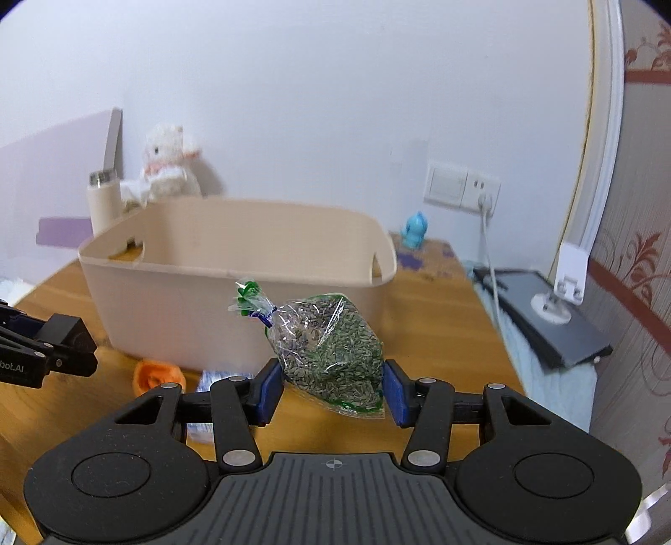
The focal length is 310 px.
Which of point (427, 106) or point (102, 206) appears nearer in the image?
point (102, 206)

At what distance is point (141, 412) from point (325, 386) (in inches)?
3.11

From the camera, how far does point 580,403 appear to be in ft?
1.400

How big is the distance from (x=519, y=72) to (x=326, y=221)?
1.954ft

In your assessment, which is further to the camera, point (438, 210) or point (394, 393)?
point (438, 210)

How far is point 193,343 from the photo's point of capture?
0.247 metres

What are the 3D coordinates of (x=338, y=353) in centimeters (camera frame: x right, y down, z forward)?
(0.2, 2.6, 13.6)

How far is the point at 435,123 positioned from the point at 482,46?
232mm

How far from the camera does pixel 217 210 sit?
1.273ft

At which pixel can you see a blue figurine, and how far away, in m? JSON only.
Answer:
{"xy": [415, 235], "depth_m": 0.621}

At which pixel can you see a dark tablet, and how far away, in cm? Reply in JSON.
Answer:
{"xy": [559, 340], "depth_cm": 46.3}

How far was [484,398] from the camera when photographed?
0.284ft

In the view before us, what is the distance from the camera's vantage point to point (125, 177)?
68.9cm

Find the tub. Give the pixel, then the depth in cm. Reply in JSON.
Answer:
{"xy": [188, 307], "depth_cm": 22.5}

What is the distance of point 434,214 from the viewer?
68.2cm

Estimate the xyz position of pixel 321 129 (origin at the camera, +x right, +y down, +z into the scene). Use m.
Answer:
(-0.026, -0.358, 0.610)

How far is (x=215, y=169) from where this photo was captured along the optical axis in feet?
2.204

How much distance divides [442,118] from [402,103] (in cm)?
9.2

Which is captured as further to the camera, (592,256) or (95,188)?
(592,256)

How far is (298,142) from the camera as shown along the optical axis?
0.630m
